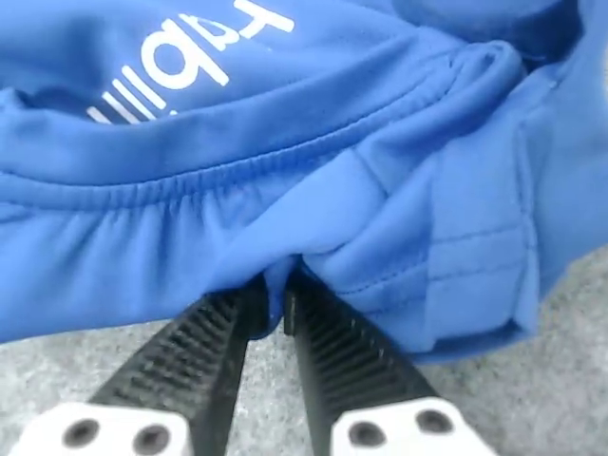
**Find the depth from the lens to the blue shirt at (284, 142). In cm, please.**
roughly 12.3 centimeters

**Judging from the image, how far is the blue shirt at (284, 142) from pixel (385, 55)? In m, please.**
roughly 0.037 meters

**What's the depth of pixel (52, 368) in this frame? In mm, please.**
roughly 138 millimeters

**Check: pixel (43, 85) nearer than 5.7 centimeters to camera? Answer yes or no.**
no

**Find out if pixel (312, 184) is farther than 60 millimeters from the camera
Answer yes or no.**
yes

